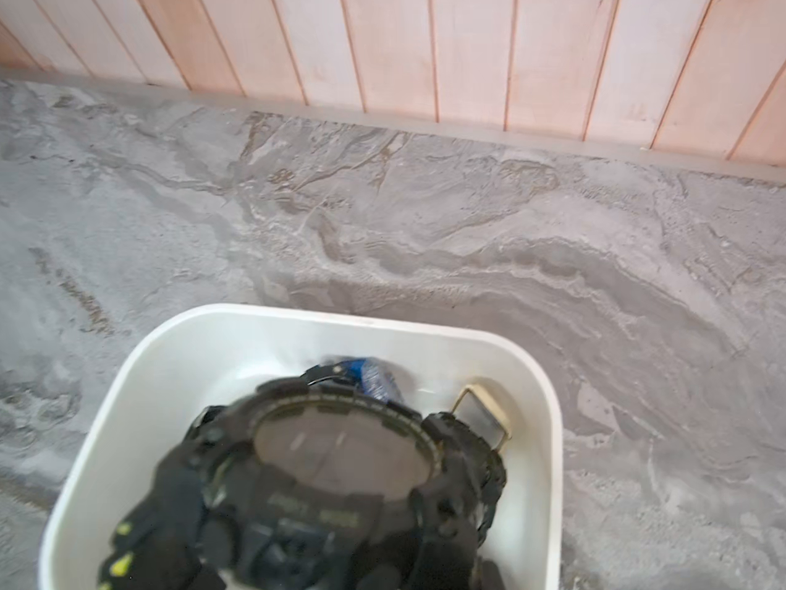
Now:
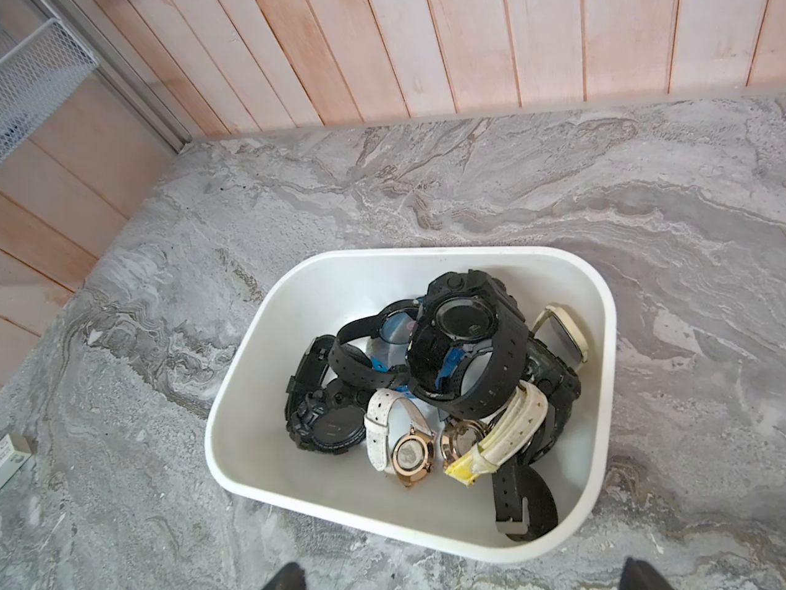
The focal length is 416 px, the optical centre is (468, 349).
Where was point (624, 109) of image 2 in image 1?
[546, 153]
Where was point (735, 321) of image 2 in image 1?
[647, 400]
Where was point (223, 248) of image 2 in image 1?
[41, 249]
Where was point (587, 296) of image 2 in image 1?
[527, 386]
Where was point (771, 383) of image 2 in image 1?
[676, 463]
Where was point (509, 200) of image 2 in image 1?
[430, 238]
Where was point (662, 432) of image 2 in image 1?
[587, 513]
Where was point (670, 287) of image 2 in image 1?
[591, 359]
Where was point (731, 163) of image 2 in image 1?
[642, 234]
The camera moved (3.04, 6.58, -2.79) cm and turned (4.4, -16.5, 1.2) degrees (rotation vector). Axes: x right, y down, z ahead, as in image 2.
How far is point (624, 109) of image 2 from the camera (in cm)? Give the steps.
Same point in image 1: (546, 153)
Lens distortion: small, but non-square pixels can throw off triangulation
Depth ≈ 38.1 cm
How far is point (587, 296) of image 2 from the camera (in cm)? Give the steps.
Same point in image 1: (527, 386)
Lens distortion: small
Without the rotation = (527, 386) rotated by (-4.4, 16.5, -1.2) degrees = (661, 421)
Parallax in y = 421 - 296 = 125 px
Pixels from centre = 421 - 349 = 72 px
Depth = (focal length × move down - pixels from centre × move ahead) / parallax = (416 × 6.58 - 72 × (-2.79)) / 125 = (2737.28 - (-200.88)) / 125 = 2938.16 / 125 = 23.5 cm
